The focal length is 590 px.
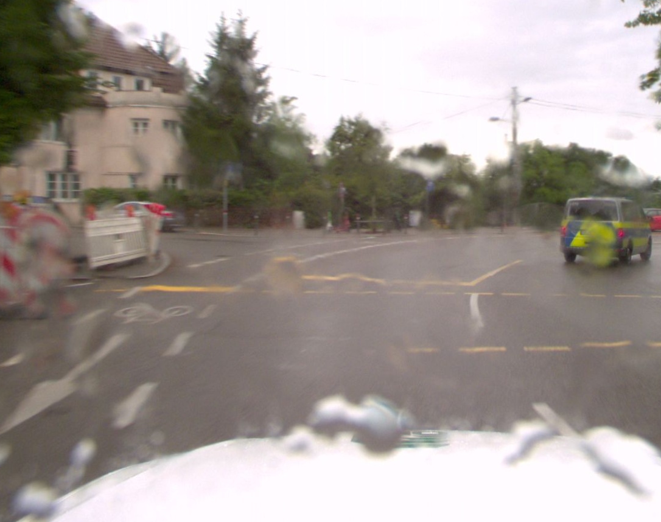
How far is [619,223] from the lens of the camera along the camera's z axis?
15423 millimetres

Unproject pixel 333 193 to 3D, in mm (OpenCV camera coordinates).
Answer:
(383, -5056, 44423)

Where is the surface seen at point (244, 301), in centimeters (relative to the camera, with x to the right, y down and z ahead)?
(-131, 60, 961)

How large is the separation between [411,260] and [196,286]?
7.13m

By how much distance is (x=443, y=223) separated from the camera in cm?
3921

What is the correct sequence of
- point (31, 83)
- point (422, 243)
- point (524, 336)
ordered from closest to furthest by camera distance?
point (524, 336), point (31, 83), point (422, 243)

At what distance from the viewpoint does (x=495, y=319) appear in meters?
8.16

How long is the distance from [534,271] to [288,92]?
45688mm

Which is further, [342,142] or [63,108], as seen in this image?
[342,142]

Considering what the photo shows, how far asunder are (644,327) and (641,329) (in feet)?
0.62

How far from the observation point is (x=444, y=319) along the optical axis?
26.7 ft

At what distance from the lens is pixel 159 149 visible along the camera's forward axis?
3428 cm

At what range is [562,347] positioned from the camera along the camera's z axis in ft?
21.1

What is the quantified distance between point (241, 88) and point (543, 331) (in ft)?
94.8

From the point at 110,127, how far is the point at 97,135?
1.05m

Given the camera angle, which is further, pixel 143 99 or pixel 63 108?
pixel 143 99

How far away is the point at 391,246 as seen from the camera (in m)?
21.3

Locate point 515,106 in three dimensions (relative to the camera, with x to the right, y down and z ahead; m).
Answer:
(12.74, -10.41, 38.62)

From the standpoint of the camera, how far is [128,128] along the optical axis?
112ft

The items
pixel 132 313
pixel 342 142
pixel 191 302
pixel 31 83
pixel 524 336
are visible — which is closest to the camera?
pixel 524 336

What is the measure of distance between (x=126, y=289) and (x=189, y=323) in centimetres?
342

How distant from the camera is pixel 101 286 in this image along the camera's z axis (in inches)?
448

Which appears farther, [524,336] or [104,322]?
[104,322]
